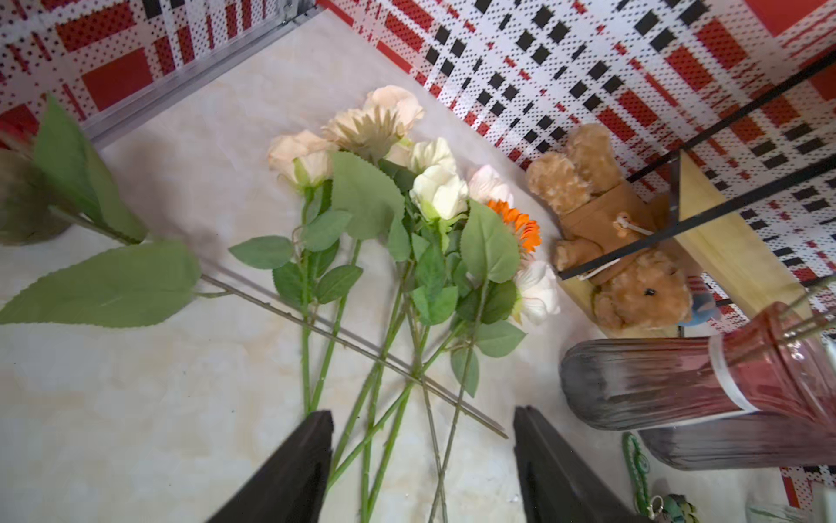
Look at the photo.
With the camera's leftward direction counted as positive, is the sideways correction the gripper needs to line up with the green flower stem at (358,242) positive or negative? -> positive
Would an arrow drawn from the gripper pointing toward the green flower stem at (358,242) aim to the left or right? -> left
